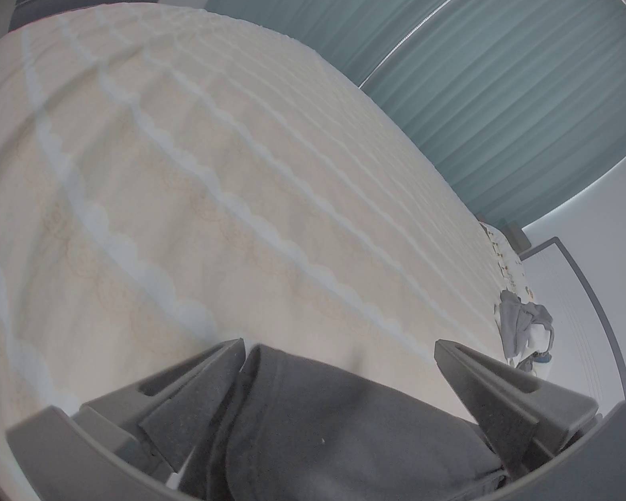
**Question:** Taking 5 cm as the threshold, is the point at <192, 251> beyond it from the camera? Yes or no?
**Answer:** Yes.

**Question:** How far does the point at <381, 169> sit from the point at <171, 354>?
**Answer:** 41.0 cm.

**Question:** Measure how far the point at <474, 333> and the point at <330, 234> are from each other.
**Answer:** 33.3 cm.

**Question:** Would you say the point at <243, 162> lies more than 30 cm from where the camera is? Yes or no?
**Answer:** No.

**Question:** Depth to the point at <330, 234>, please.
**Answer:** 19.5 cm.

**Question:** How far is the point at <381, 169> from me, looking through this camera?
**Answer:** 37.4 cm.

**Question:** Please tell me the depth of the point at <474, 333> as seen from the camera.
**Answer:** 29.2 cm.

